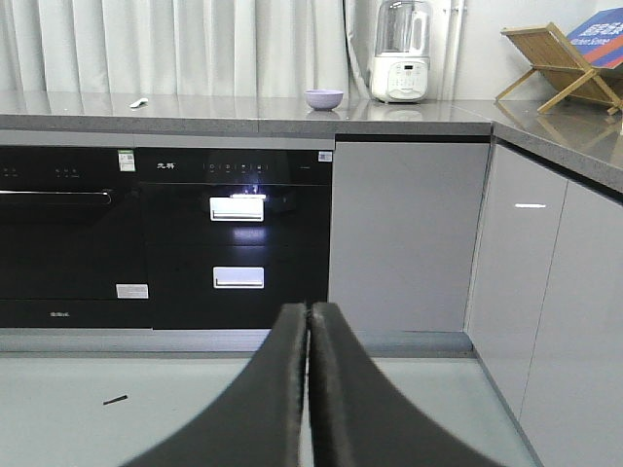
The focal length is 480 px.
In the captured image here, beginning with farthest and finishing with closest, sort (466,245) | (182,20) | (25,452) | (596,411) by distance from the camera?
(182,20) > (466,245) > (25,452) > (596,411)

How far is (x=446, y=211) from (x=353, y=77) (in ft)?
2.519

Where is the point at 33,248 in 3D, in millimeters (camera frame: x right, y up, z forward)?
(-867, -97, 1528)

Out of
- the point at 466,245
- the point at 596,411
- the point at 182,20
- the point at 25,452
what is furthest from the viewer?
the point at 182,20

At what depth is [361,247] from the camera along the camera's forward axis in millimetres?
1559

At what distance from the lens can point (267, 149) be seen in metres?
1.439

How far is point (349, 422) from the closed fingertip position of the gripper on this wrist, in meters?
0.052

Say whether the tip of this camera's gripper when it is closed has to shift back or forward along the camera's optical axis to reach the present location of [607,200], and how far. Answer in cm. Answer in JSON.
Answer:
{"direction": "forward", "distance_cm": 77.0}

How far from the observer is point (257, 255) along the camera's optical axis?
1562 millimetres

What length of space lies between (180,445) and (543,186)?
1.206 meters

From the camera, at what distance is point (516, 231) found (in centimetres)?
128.0

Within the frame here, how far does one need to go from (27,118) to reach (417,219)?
1.188 meters

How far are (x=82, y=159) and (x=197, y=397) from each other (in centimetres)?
80.1

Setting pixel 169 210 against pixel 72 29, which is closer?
pixel 169 210

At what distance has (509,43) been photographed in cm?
194.3

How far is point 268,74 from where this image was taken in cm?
198.9

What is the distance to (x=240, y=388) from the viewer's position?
0.079 meters

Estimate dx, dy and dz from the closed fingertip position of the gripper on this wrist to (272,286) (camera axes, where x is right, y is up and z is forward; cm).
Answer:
(-12.6, -19.9, 148.3)

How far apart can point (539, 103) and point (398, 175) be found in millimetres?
780

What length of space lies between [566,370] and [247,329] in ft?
3.226

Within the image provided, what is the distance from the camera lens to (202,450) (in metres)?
0.060

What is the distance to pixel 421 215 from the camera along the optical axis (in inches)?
59.91

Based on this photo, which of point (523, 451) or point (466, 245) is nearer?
point (523, 451)

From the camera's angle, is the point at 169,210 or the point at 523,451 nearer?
the point at 523,451

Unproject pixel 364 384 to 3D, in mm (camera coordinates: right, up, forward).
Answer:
(9, -28, 81)

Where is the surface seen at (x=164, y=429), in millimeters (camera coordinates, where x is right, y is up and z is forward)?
(-407, -596, 1367)

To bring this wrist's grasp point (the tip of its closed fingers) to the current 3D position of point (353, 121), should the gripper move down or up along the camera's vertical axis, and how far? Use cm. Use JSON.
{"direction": "up", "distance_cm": 31.2}
